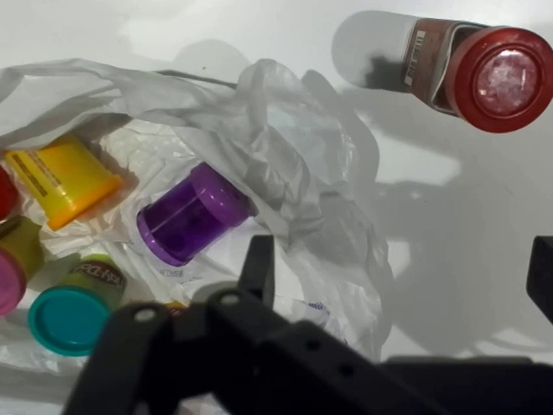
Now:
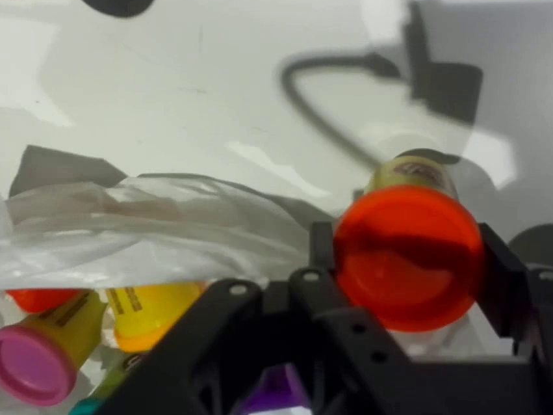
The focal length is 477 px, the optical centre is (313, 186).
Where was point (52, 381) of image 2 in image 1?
[1, 293]
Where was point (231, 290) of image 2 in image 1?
on the gripper
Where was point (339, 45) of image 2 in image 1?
out of view
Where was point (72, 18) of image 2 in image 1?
out of view
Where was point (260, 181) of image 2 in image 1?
[131, 58]
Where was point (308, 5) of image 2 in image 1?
out of view
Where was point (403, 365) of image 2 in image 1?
on the gripper
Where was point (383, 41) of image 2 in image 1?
out of view
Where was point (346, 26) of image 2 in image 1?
out of view
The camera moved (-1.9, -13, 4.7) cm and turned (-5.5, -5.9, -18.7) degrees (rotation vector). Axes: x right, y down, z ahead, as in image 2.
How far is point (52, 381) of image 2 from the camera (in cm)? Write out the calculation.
Match in image 1: (1, 293)
Lens distortion: small
Corrected for the turn = (1, 293) rotated by (5.5, 5.9, 18.7) degrees = (59, 151)
Parallax in y = 151 - 381 = -230 px
Pixels from centre = 151 - 186 = -35 px
Depth = (focal length * move down - pixels from centre * move ahead) / parallax = (477 * (-13) - (-35) * 4.7) / (-230) = (-6201 - (-164.5)) / (-230) = -6036.5 / (-230) = 26.2 cm
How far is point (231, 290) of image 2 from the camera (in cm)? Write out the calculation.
Match in image 1: it moves with the camera, so can't triangulate
Estimated depth ≈ 11.6 cm
